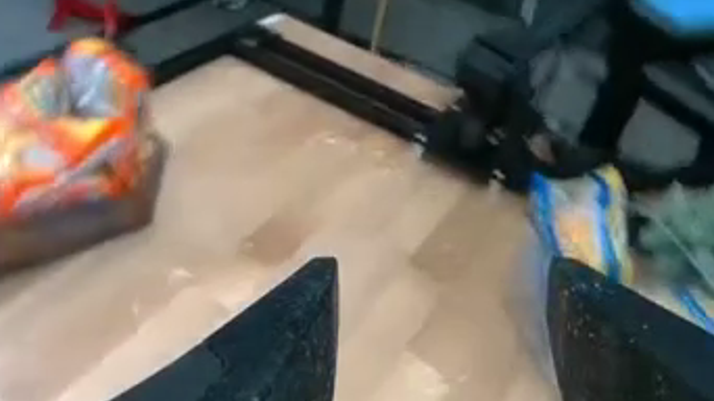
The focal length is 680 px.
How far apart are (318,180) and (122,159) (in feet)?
0.77

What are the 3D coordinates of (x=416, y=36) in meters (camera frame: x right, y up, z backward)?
(0.254, 0.698, -2.840)

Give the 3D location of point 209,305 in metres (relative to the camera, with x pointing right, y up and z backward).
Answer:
(-0.128, -0.091, -0.599)

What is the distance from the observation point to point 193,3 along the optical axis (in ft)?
8.74

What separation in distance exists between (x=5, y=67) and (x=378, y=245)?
1888 millimetres

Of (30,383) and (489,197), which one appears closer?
(30,383)

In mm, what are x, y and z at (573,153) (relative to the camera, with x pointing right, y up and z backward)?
(257, 56, -795)

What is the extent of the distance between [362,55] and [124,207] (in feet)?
1.55

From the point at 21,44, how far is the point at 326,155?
1860 mm

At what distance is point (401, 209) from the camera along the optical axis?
75.1 centimetres

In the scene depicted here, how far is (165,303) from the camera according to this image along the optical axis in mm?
590

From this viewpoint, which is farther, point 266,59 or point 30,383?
point 266,59

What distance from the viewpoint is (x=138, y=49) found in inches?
91.82

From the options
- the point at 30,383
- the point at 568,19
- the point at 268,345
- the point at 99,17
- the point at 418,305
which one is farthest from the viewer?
the point at 99,17

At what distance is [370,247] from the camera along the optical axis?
0.70m

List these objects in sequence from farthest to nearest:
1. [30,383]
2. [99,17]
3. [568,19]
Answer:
[99,17], [568,19], [30,383]

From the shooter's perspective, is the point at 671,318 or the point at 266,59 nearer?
the point at 671,318

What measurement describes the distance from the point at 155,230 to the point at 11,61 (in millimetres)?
1837

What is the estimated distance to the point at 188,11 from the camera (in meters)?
2.61

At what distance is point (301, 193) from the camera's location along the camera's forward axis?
0.74 meters

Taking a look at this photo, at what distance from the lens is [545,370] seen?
2.009 feet

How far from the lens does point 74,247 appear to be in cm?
60.5

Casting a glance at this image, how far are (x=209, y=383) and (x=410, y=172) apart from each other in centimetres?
75.1
